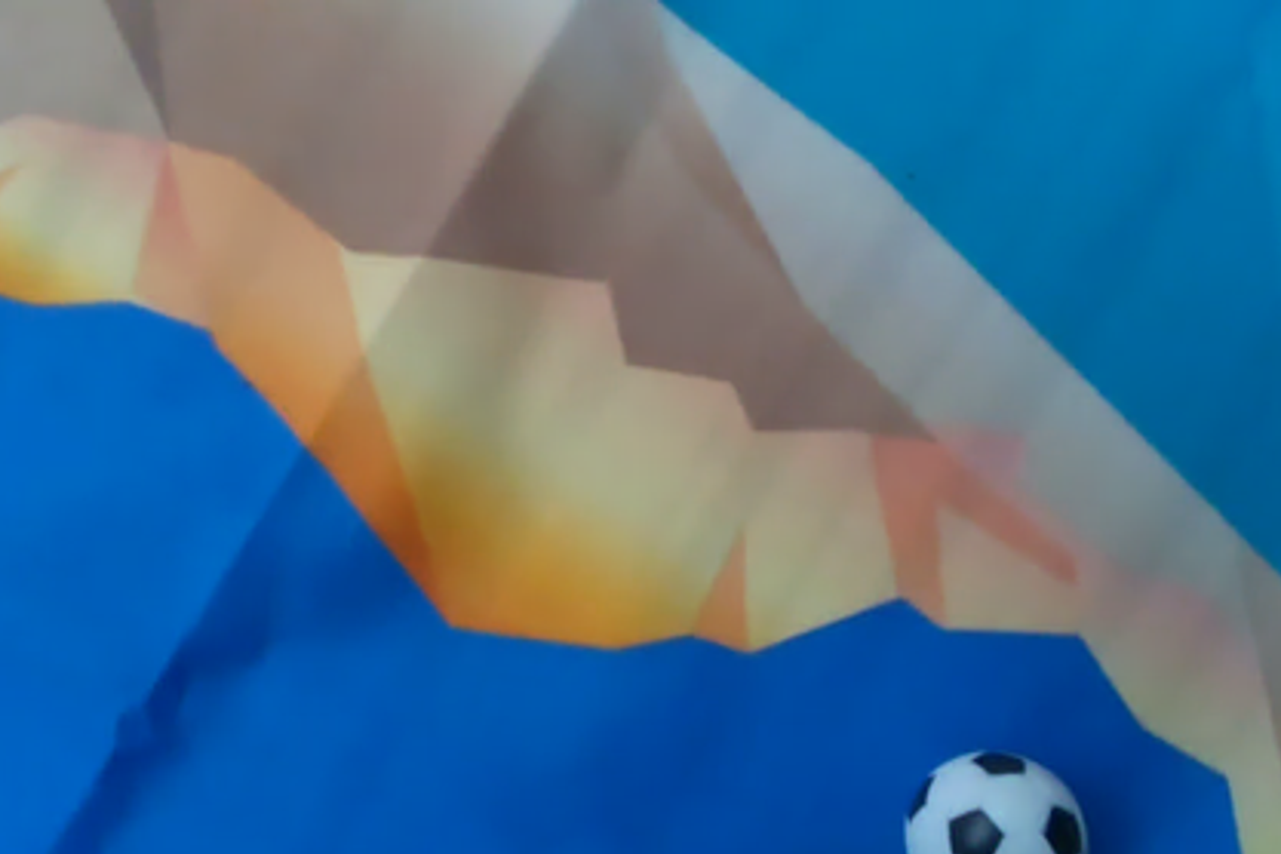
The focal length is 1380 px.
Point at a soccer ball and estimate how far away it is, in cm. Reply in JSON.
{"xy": [996, 830], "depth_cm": 27.5}
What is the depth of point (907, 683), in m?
0.304
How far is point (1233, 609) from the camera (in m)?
0.299
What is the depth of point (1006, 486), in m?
0.301
